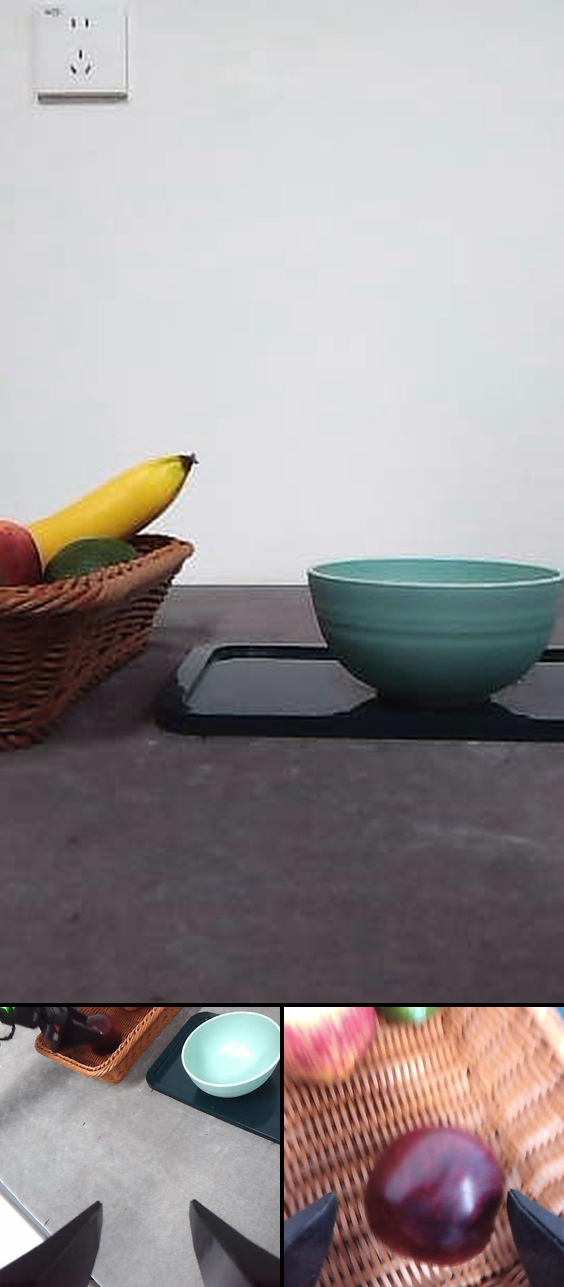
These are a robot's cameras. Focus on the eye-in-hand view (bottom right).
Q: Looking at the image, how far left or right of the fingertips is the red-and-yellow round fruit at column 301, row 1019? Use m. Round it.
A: Left by 0.05 m
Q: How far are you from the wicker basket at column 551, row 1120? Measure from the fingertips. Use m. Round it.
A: Approx. 0.08 m
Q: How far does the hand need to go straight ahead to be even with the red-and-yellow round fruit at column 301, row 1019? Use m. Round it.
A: Approx. 0.04 m
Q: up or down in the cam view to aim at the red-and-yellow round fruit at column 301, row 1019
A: Up
